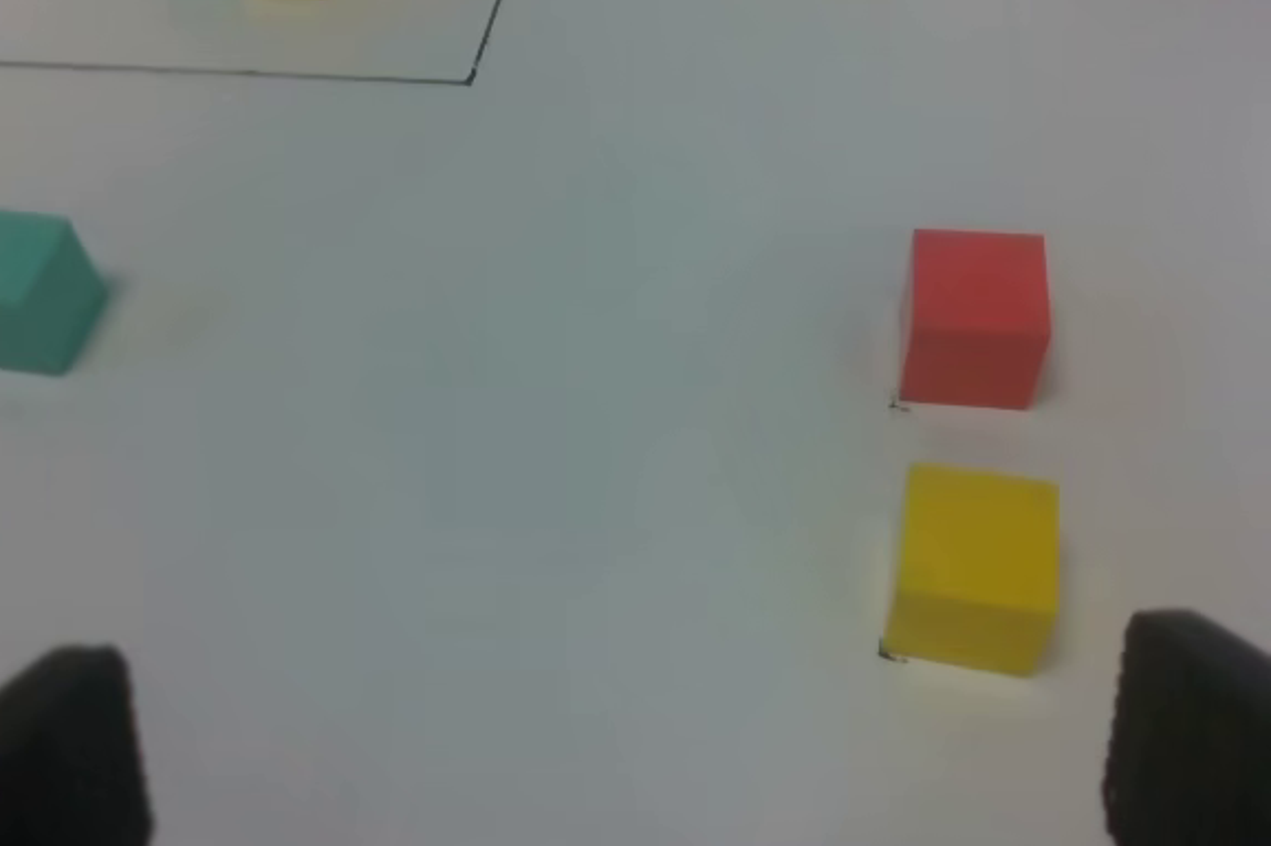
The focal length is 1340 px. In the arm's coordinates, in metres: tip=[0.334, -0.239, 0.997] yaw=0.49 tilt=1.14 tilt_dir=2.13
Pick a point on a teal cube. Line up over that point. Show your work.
Teal cube: pixel (7, 289)
Spot straight below the gripper: below the image
Error right in the image ≈ -0.207 m
Error up in the image ≈ 0.259 m
Image right, in the arm's axes = (cos(yaw), sin(yaw)) = (cos(0.49), sin(0.49)) = (0.882, 0.471)
Image up, in the arm's axes = (-sin(yaw), cos(yaw)) = (-0.471, 0.882)
Move = error right · image right + error up · image up = -0.207 · (0.882, 0.471) + 0.259 · (-0.471, 0.882) = (-0.305, 0.131) m
Goal = tip + move = (0.334, -0.239) + (-0.305, 0.131) = (0.029, -0.108) m
Distance to move = √((-0.305)² + 0.131²) = 0.332 m
Lined up before the move (within 0.02 m)? 0.332 ≥ 0.02, so no
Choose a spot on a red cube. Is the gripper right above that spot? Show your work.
Red cube: pixel (979, 318)
Spot straight below the gripper: below the image
Error right in the image ≈ 0.100 m
Error up in the image ≈ 0.220 m
Image right, in the arm's axes = (cos(yaw), sin(yaw)) = (cos(0.49), sin(0.49)) = (0.882, 0.471)
Image up, in the arm's axes = (-sin(yaw), cos(yaw)) = (-0.471, 0.882)
Move = error right · image right + error up · image up = 0.100 · (0.882, 0.471) + 0.220 · (-0.471, 0.882) = (-0.015, 0.241) m
Goal = tip + move = (0.334, -0.239) + (-0.015, 0.241) = (0.319, 0.002) m
Distance to move = √((-0.015)² + 0.241²) = 0.241 m
Lined up (within 0.02 m)? 0.241 ≥ 0.02, so no
